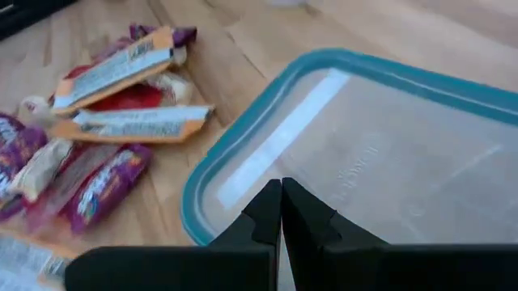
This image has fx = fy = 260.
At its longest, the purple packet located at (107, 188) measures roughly 3 inches.
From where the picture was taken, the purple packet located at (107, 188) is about 8 inches away.
